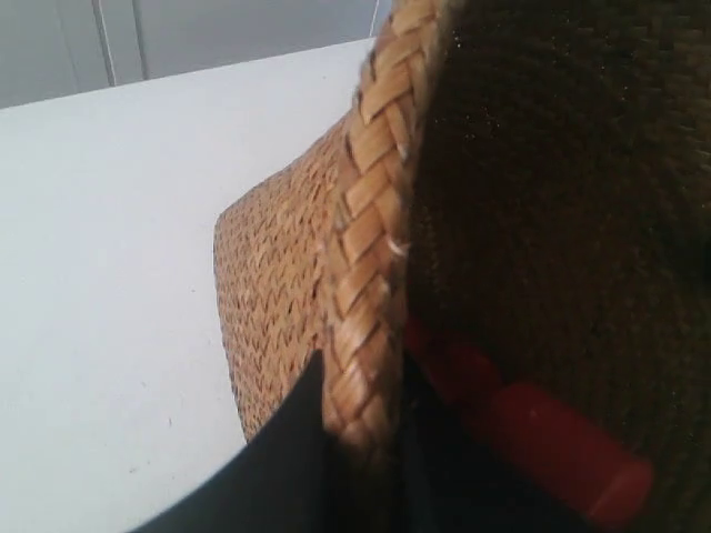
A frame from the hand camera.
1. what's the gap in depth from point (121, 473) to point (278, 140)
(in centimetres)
24.4 centimetres.
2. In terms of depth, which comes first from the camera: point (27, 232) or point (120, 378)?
Point (120, 378).
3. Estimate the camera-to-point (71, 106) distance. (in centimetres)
60.1 centimetres.
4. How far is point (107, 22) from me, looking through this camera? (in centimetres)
64.7 centimetres.
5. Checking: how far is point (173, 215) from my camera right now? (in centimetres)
52.7 centimetres.
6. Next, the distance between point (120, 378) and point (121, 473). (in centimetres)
7.1 centimetres.
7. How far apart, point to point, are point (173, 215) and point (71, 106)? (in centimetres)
19.6 centimetres.
